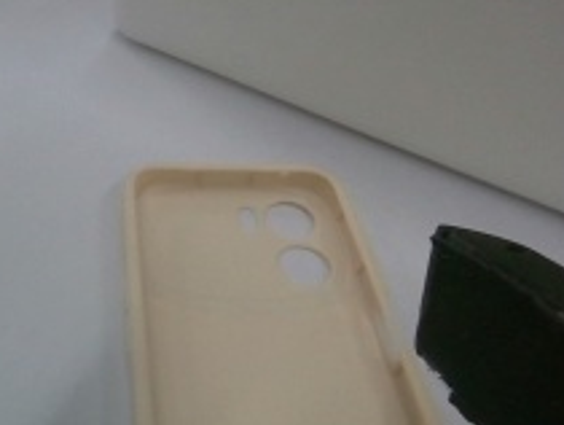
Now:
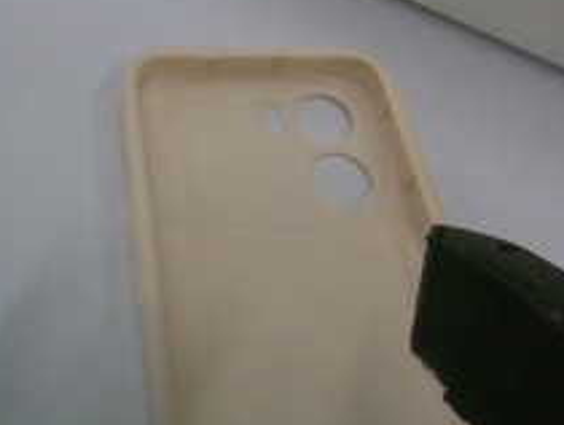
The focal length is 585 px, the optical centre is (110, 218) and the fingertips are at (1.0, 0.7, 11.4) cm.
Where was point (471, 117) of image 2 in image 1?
[416, 222]
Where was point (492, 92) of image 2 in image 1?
[434, 204]
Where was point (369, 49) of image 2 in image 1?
[326, 167]
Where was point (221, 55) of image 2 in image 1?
[204, 168]
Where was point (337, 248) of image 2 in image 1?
[300, 319]
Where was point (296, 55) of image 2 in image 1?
[266, 169]
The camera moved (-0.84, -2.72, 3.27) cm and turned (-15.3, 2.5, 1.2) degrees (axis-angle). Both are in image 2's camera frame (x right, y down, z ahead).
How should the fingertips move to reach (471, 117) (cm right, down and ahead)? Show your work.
In image 1: (416, 222)
Lens distortion: small
Without the rotation = (416, 222) rotated by (15.3, -2.5, -1.2) degrees = (393, 58)
Disparity in x = 393 − 471 = -78 px
Pixels from centre = 393 − 110 = 283 px
Depth = (focal length × move right − pixels from centre × move ahead) / disparity = (585 × (-0.84) − 283 × 3.27) / (-78) = (-491.4 − 925.41) / (-78) = -1416.81 / (-78) = 18.2 cm
Right of the camera = (x − centre x) × depth / focal length = (471 − 110) × 18.2 / 585 = 11.2 cm
Down from the camera = (y − centre y) × depth / focal length = (117 − 218) × 18.2 / 585 = -3.1 cm
From the fingertips = (right, down, depth) − fingertips = (11.2, -3.1, 18.2) − (1.0, 0.7, 11.4) = (10.2, -3.8, 6.8) cm
Would the fingertips close on that exact spot? no
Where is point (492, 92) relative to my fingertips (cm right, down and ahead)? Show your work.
In image 1: (434, 204)
Lens distortion: small
Without the rotation = (434, 204) rotated by (15.3, -2.5, -1.2) degrees = (413, 38)
Disparity in x = 413 − 492 = -79 px
Pixels from centre = 413 − 110 = 303 px
Depth = (focal length × move right − pixels from centre × move ahead) / disparity = (585 × (-0.84) − 303 × 3.27) / (-79) = (-491.4 − 990.81) / (-79) = -1482.21 / (-79) = 18.8 cm
Right of the camera = (x − centre x) × depth / focal length = (492 − 110) × 18.8 / 585 = 12.3 cm
Down from the camera = (y − centre y) × depth / focal length = (92 − 218) × 18.8 / 585 = -4.0 cm
From the fingertips = (right, down, depth) − fingertips = (12.3, -4.0, 18.8) − (1.0, 0.7, 11.4) = (11.3, -4.7, 7.4) cm
Would the fingertips close on that exact spot? no
